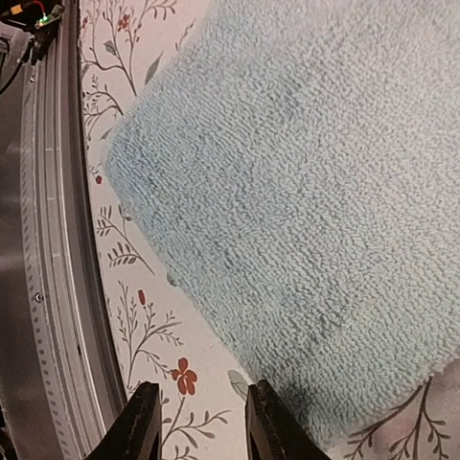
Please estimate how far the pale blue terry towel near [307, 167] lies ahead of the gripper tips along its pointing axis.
36 mm.

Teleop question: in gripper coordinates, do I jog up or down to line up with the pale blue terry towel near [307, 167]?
Up.

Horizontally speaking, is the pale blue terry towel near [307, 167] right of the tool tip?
Yes.

